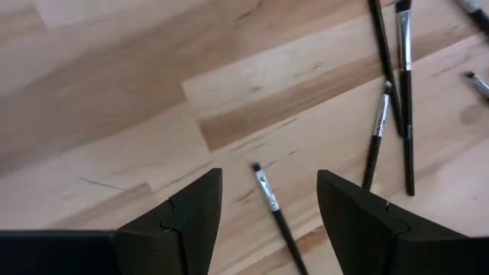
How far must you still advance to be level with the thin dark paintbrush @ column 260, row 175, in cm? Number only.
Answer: 5.0
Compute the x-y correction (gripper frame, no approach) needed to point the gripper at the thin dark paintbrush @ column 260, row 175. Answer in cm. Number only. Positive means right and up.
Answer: -0.1, -2.3
